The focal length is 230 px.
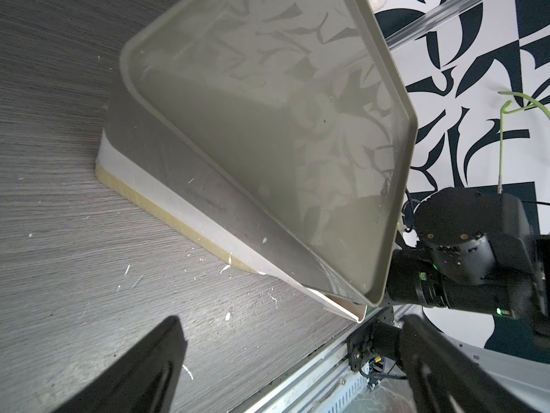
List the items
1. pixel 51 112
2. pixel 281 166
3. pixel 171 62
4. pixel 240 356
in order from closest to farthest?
pixel 171 62 < pixel 281 166 < pixel 51 112 < pixel 240 356

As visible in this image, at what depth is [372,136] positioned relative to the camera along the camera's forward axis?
0.632ft

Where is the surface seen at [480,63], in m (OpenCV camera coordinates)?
(0.561, -0.365, 0.582)

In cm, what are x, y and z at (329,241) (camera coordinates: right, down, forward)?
(3.6, 2.1, 14.8)

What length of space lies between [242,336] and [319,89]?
0.320m

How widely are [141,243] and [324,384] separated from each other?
40.1 centimetres

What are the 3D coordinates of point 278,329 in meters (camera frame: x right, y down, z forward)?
(0.008, 0.187, 0.381)

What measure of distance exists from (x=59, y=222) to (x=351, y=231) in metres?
0.264

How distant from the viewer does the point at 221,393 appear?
0.317 metres

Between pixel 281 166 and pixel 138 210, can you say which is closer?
pixel 281 166

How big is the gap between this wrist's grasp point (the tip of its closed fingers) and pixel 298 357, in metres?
0.366

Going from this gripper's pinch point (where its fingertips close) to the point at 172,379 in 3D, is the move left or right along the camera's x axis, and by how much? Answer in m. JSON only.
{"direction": "left", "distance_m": 0.045}

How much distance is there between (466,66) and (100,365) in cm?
95.2

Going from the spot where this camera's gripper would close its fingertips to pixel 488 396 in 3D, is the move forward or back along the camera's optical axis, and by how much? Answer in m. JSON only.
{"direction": "back", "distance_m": 0.041}

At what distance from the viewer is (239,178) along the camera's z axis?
11.1 cm

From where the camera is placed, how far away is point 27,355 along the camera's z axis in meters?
0.213

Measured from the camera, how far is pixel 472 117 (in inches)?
23.77

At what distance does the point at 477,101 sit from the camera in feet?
1.940

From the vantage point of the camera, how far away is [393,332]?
0.495 m

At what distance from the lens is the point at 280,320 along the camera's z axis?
38.3 centimetres

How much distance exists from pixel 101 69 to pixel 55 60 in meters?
0.034

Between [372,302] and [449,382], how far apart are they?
10.3 centimetres

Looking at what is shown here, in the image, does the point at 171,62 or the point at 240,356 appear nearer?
the point at 171,62

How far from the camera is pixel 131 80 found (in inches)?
3.20

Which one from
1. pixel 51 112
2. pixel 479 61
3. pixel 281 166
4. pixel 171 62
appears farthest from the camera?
pixel 479 61

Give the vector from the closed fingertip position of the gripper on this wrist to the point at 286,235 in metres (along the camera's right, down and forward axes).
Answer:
(0.001, -0.032, 0.034)

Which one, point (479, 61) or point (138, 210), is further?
point (479, 61)
